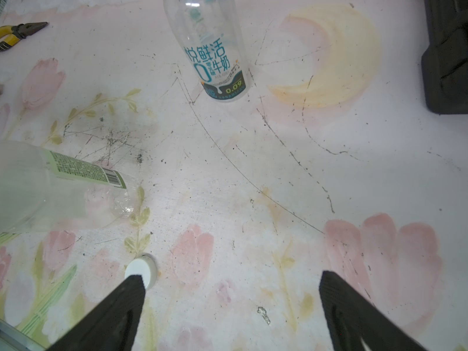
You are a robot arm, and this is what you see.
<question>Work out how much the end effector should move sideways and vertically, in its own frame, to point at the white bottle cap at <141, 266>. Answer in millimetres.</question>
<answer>left by 113 mm, then down by 125 mm</answer>
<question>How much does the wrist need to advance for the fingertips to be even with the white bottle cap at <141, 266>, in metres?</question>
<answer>0.110 m</answer>
